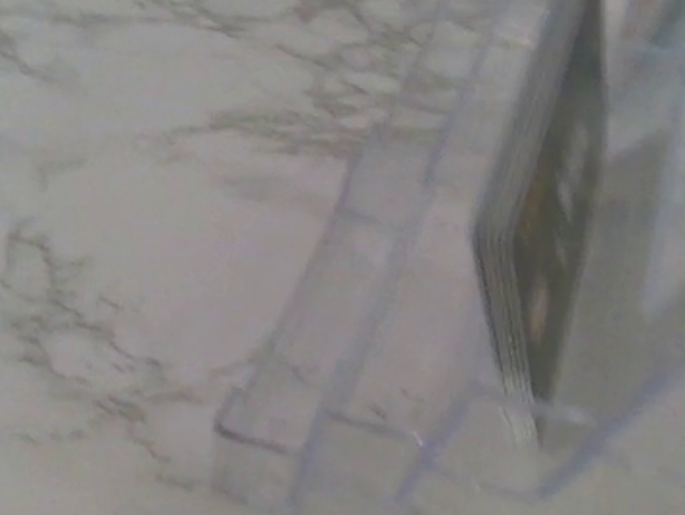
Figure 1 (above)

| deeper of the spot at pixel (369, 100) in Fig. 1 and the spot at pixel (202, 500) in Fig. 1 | spot at pixel (369, 100) in Fig. 1 |
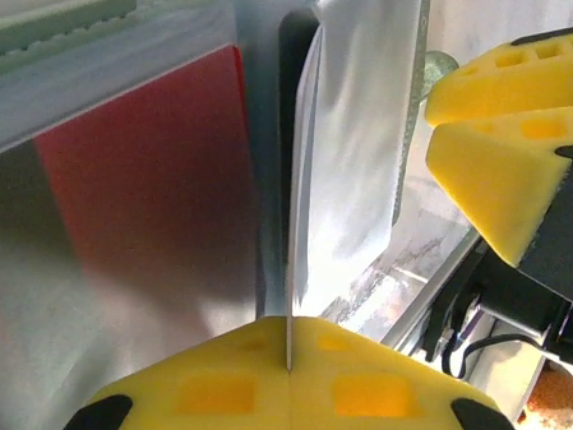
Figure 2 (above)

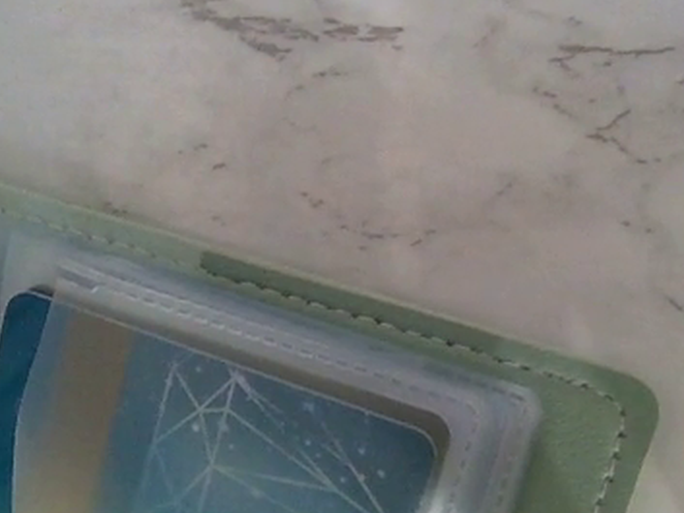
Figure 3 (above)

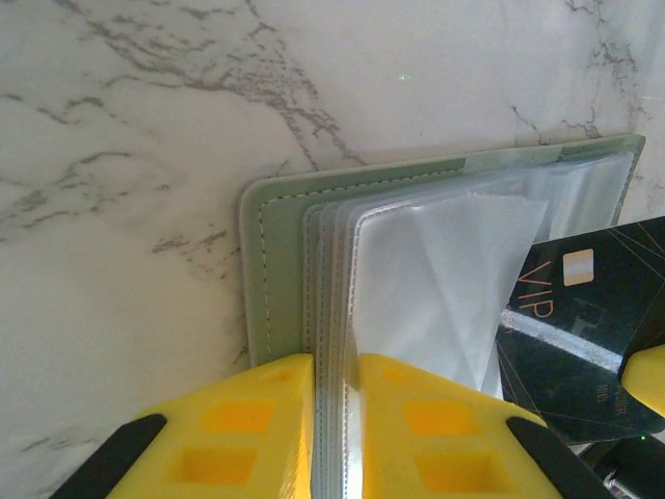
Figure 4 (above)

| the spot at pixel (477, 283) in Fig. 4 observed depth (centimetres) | 11 |
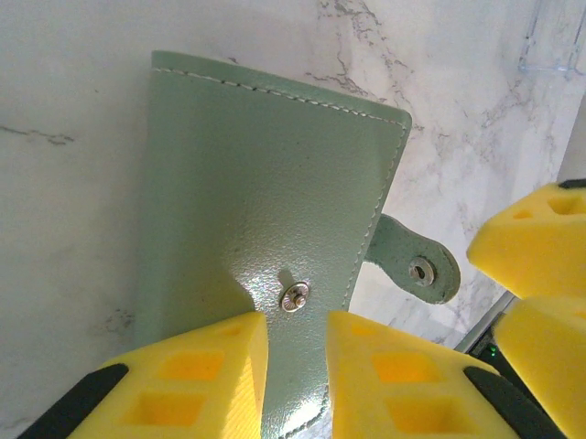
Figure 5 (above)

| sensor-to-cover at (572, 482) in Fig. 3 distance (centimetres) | 9 |
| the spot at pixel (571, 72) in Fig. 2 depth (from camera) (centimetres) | 15 |
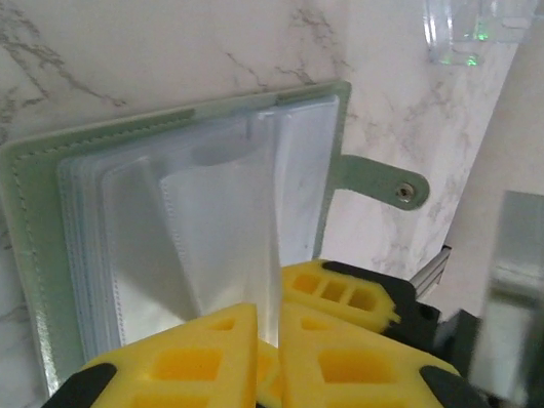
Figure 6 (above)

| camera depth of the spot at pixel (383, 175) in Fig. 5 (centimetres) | 9 |
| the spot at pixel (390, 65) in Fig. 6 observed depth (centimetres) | 24 |
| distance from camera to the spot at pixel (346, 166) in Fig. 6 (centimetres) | 22 |
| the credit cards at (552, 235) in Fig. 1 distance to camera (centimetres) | 13 |
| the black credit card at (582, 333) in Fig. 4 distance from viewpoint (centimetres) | 13 |
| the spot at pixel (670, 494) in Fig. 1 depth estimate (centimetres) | 18 |
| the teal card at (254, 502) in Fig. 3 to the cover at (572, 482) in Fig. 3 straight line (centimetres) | 4 |
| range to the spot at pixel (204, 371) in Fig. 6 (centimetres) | 7 |
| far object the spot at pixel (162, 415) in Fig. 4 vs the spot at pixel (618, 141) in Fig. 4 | spot at pixel (618, 141) in Fig. 4 |
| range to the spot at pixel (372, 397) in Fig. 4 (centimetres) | 7 |
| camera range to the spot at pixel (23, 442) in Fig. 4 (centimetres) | 7 |
